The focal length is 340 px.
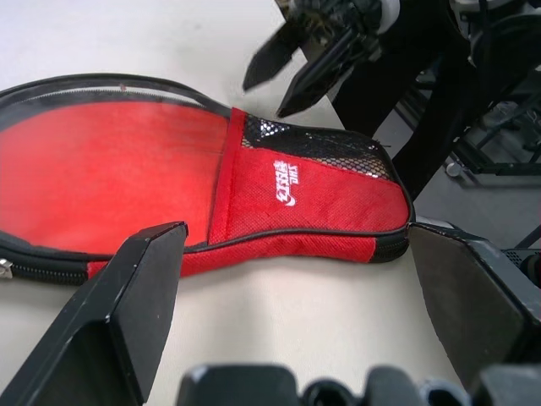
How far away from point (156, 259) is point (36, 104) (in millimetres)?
218

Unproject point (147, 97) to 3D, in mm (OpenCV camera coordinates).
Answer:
(-97, -83, 259)

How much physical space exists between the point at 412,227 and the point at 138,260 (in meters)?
0.08

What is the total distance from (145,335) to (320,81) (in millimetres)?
211

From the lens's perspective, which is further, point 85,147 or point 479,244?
point 85,147

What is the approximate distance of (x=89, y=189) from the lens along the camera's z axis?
0.19 metres

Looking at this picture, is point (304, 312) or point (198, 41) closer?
point (304, 312)

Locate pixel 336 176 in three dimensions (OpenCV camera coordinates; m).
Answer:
(0.043, -0.018, 0.222)

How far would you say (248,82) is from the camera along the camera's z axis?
290 millimetres

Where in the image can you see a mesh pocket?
(313, 144)

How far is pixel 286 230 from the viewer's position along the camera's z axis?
186mm

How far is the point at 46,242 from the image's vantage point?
0.538 feet

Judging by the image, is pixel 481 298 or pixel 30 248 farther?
pixel 30 248

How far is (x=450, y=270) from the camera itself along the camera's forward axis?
81 millimetres

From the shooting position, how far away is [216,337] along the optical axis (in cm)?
16.7

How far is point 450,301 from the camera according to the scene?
80mm

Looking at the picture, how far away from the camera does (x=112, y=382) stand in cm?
6.2
